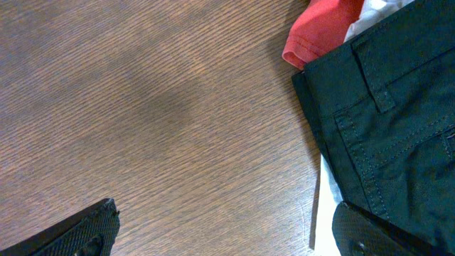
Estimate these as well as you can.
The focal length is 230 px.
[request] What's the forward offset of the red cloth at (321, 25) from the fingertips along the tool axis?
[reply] Close to 12.4 cm.
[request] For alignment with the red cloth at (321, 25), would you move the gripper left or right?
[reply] It's right for the red cloth at (321, 25).
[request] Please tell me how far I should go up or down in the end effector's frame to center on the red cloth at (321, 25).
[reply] It's 6.9 cm up.
